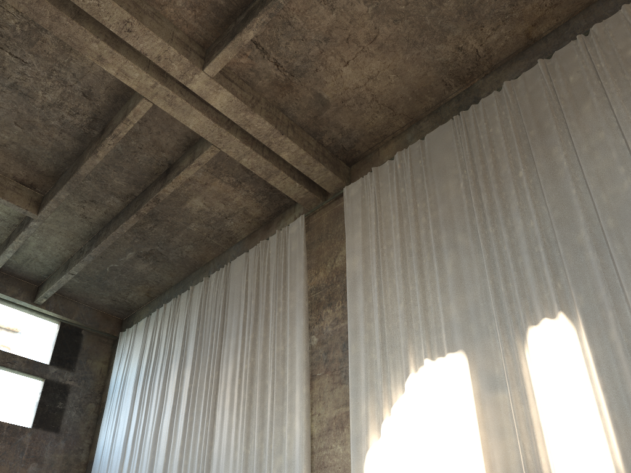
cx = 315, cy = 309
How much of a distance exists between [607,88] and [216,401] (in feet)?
28.2

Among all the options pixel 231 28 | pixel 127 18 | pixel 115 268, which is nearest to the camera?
pixel 127 18

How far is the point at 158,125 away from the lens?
33.6ft

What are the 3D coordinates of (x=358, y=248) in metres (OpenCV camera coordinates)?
(0.78, -1.10, 9.70)

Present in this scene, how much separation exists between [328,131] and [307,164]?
745 mm

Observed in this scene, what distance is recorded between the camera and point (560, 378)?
6.25m

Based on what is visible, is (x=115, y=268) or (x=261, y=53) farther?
(x=115, y=268)

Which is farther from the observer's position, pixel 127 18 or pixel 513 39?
pixel 513 39

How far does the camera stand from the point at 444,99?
9.73 meters

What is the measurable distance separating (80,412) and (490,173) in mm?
12372

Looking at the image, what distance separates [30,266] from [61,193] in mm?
4064

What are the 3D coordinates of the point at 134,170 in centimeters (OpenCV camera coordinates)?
(-375, -288, 1124)

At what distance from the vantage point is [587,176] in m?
6.97

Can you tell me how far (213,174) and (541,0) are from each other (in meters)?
6.65

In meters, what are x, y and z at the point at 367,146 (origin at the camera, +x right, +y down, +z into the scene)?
(1.03, -3.21, 10.68)

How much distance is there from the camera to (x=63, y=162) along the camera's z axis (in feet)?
36.2

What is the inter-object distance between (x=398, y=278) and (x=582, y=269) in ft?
9.29

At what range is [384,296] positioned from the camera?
344 inches

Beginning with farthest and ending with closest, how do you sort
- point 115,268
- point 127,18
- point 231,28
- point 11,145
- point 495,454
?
point 115,268, point 11,145, point 231,28, point 127,18, point 495,454

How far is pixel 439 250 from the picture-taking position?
8322 mm

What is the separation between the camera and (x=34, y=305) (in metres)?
14.7

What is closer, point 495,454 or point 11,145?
point 495,454

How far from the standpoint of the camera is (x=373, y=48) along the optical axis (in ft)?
29.2
